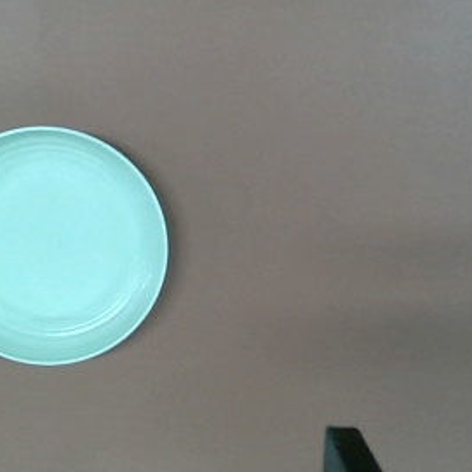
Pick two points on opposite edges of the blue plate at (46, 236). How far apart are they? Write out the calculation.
True size ~ 19.8 cm
Edges: (46, 128), (46, 364)
Size in the image = 364 - 128 = 236 px
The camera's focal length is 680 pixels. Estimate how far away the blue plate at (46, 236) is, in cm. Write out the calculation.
Distance from the camera = focal length * true size / size in the image = 680 * 19.8 / 236 = 57.1 cm
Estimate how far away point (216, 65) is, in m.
0.55
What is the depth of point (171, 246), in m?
0.57
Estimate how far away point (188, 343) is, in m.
0.59
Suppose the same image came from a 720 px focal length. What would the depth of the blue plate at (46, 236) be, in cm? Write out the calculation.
Distance from the camera = focal length * true size / size in the image = 720 * 19.8 / 236 = 60.4 cm
